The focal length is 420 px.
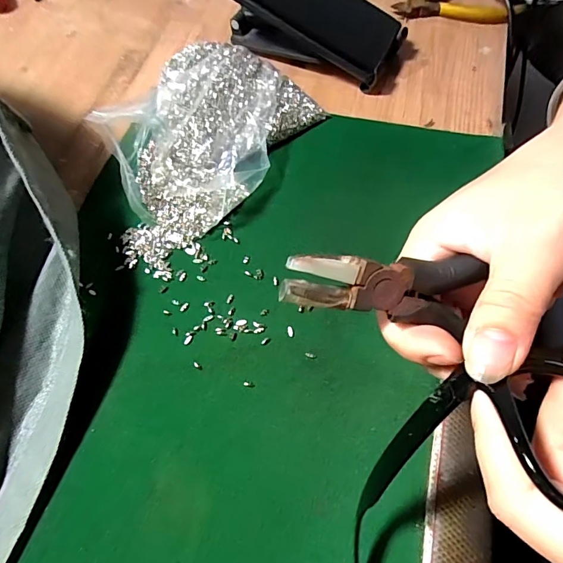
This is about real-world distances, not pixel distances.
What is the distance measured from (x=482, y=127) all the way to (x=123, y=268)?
1.009ft

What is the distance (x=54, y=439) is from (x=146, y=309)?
9.4 cm

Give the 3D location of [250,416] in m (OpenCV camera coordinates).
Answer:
(-0.019, 0.082, 0.256)

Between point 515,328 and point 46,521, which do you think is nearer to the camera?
point 515,328

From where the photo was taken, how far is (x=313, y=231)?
31.7 cm

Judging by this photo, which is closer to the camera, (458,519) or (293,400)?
(458,519)

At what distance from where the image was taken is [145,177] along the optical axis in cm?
33.5

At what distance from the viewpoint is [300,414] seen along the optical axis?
0.255m

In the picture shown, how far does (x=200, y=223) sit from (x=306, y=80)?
0.602ft

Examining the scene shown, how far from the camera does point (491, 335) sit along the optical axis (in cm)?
13.7

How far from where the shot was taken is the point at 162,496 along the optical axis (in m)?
0.239

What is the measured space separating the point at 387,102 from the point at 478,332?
288 mm

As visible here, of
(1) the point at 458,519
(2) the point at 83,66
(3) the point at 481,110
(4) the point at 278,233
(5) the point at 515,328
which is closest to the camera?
(5) the point at 515,328

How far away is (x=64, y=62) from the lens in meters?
0.420

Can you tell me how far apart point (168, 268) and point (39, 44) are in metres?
0.318

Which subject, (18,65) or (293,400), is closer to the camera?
(293,400)

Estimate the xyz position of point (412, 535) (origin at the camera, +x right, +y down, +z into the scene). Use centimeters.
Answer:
(6.9, 13.5, 22.3)

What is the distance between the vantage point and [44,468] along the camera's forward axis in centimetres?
24.3

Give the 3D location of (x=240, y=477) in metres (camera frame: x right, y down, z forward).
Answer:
(-0.023, 0.112, 0.241)

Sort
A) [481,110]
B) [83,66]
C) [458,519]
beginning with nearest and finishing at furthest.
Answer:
1. [458,519]
2. [481,110]
3. [83,66]

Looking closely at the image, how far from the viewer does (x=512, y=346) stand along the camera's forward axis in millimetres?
134

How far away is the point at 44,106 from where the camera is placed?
39.2 centimetres

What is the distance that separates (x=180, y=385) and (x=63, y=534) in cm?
9.9
